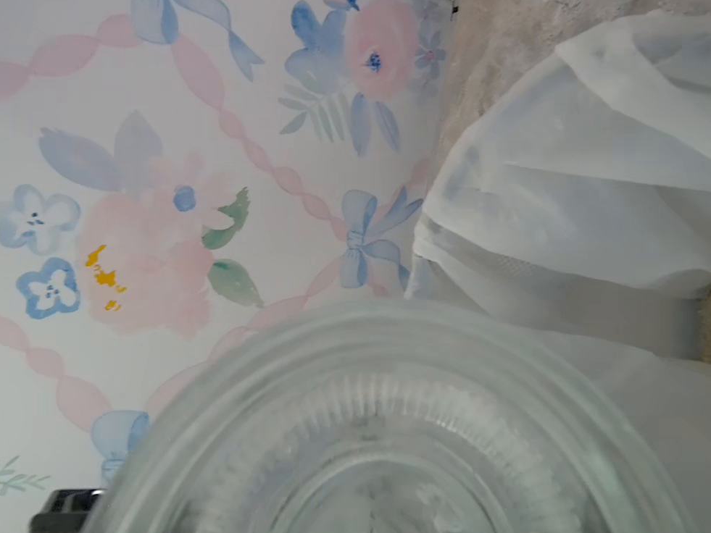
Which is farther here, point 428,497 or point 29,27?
point 29,27

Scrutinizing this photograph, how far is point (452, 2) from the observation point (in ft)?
2.43

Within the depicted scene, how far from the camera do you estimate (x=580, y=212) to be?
235mm

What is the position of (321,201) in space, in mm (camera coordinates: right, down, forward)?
(-48, -91, 719)

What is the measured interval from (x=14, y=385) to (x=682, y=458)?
63.6cm

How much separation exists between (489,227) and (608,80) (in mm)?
95

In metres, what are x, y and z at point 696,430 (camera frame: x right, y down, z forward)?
(0.204, 0.091, 0.281)

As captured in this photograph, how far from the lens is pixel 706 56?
14.3 cm

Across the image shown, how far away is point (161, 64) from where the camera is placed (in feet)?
1.94

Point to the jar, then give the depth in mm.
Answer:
(387, 504), 79 mm

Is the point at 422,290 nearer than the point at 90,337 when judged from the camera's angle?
Yes

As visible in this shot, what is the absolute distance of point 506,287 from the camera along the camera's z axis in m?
0.29

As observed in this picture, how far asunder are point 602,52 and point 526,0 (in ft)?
1.55

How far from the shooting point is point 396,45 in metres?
0.74

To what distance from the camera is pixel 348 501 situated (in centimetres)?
7.9

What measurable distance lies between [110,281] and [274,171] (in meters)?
0.23

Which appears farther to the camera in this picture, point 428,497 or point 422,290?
point 422,290

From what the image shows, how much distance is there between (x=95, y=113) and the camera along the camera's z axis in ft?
1.86
